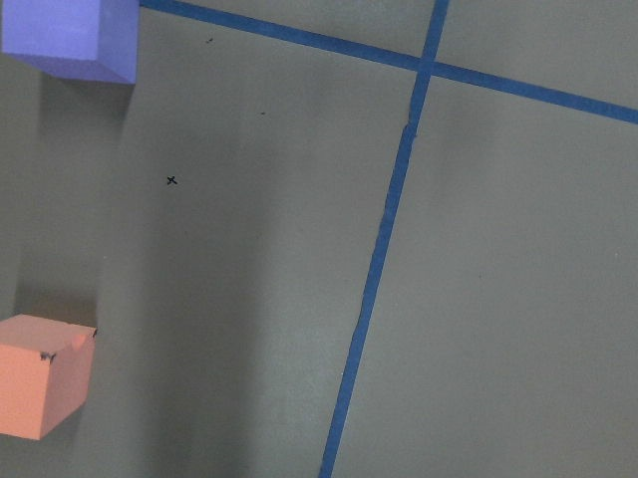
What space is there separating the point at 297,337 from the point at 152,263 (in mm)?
125

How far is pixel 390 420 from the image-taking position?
0.36 m

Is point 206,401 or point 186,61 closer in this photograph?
point 186,61

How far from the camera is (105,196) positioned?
34.8cm

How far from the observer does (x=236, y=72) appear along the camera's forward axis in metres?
0.34

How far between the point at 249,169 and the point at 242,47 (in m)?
0.09

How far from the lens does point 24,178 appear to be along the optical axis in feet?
1.14

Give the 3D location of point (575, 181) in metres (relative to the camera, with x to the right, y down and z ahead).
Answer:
(0.193, -0.042, 0.349)

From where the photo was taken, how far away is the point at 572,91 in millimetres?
343

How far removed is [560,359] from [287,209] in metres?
0.24

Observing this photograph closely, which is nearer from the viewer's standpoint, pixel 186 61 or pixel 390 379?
pixel 186 61

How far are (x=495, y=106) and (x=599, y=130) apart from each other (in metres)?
0.08

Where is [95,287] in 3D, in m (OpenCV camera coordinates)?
(-0.173, 0.038, 0.354)

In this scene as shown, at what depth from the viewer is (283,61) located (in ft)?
1.12

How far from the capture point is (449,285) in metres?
0.35

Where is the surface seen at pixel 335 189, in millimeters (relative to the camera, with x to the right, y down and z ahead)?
(11, -36, 349)

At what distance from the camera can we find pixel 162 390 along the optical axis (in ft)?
1.19

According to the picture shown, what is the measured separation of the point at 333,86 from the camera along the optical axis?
34.2 cm

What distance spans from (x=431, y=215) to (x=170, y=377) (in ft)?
0.78

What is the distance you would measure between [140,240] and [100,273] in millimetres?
40
